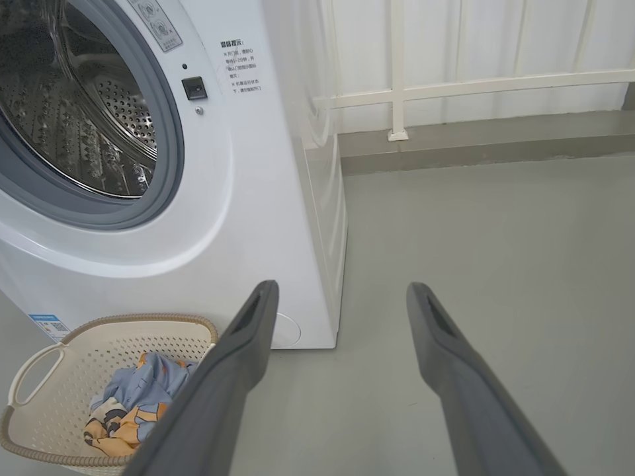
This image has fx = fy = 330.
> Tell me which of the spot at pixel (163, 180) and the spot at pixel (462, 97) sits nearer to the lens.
The spot at pixel (163, 180)
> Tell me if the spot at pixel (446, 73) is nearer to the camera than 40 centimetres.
No
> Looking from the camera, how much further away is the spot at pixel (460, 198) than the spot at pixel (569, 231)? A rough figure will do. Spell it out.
Eighteen centimetres
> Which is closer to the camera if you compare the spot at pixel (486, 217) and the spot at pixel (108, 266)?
The spot at pixel (108, 266)
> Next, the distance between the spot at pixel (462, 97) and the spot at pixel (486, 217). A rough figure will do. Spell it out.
Fifty-two centimetres
